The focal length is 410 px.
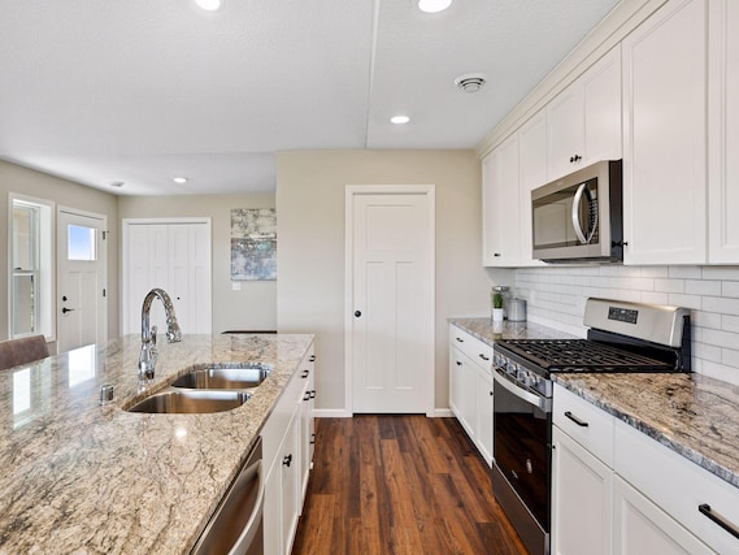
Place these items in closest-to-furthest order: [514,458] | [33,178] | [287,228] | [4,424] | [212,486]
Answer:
1. [212,486]
2. [4,424]
3. [514,458]
4. [287,228]
5. [33,178]

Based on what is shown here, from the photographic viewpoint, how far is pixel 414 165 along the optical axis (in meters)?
3.66

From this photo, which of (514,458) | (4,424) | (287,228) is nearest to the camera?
(4,424)

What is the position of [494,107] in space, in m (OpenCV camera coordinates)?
(0.82, -1.12, 2.73)

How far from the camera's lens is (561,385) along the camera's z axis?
1.63 m

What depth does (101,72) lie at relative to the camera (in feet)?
7.22

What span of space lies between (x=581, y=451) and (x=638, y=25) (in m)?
1.65

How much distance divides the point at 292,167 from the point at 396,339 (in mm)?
1814

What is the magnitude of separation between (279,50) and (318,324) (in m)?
2.25

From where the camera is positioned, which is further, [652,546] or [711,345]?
[711,345]

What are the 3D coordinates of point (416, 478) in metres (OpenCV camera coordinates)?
(0.29, 1.27, 2.59)

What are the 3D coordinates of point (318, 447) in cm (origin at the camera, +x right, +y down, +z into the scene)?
(-38, 127, 303)

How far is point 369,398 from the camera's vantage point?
3671 mm

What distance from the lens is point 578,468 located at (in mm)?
1514

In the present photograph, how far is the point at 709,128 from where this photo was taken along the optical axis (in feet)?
4.42

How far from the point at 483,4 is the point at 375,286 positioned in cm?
236

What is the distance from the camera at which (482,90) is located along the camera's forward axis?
2.46m

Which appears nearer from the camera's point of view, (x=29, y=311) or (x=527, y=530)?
(x=527, y=530)

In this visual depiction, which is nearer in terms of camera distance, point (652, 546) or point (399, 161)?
point (652, 546)

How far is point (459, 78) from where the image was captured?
7.54ft

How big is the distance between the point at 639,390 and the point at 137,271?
241 inches

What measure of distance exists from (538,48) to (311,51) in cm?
112

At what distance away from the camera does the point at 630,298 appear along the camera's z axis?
215 centimetres
